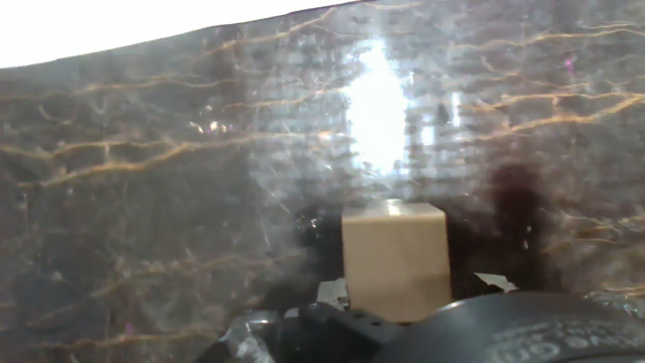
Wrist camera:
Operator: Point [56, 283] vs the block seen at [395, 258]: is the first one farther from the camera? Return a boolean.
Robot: True
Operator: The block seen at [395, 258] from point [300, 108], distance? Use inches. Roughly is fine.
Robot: 4
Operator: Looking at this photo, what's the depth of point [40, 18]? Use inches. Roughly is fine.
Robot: 10
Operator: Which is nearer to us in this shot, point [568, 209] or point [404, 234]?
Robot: point [404, 234]
